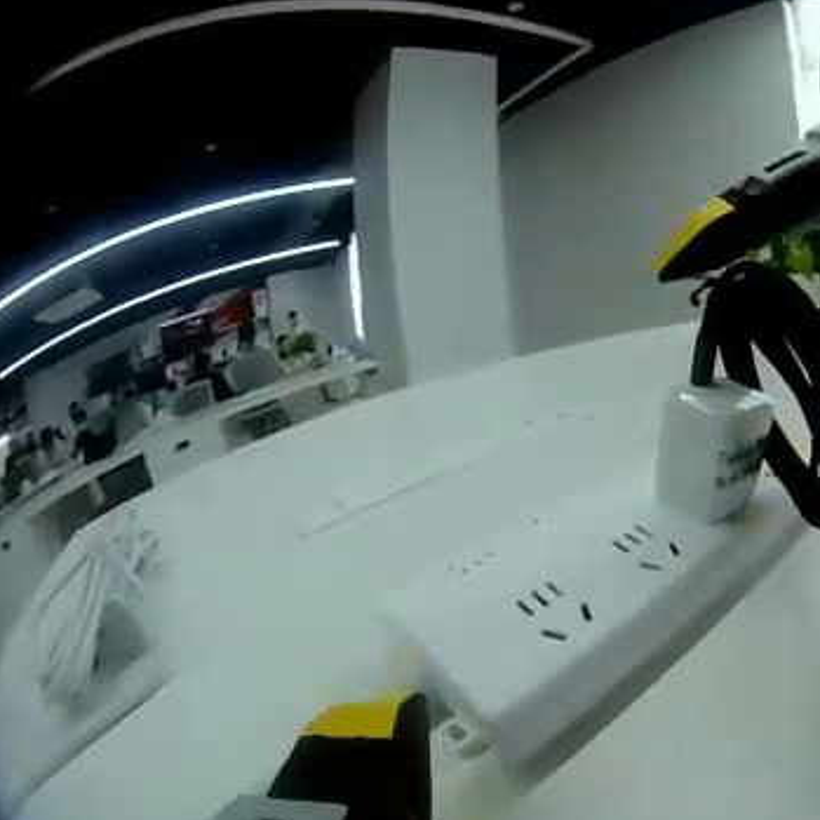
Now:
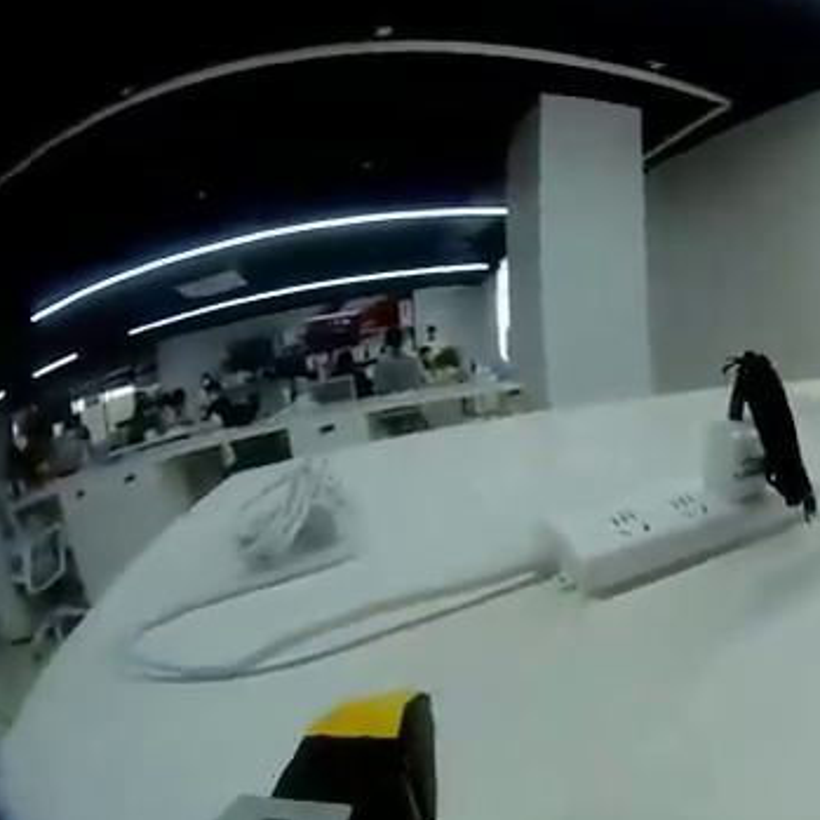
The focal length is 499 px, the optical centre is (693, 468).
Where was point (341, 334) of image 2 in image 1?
[195, 336]
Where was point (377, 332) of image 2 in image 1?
[230, 329]
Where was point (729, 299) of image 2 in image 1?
[590, 250]
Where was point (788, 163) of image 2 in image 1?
[652, 105]
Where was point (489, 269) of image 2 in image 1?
[341, 245]
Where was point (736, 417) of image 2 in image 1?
[703, 378]
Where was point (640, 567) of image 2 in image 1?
[594, 691]
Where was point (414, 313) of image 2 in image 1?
[269, 302]
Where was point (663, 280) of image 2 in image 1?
[520, 237]
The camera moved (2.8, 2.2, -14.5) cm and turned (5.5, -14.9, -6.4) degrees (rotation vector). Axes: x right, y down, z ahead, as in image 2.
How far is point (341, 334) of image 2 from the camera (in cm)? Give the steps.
Same point in image 1: (195, 336)
Lens distortion: too large to triangulate
Depth by eye ≈ 396.2 cm
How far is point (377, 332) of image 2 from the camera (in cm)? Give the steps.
Same point in image 1: (230, 329)
Lens distortion: too large to triangulate
Depth by eye ≈ 418.1 cm
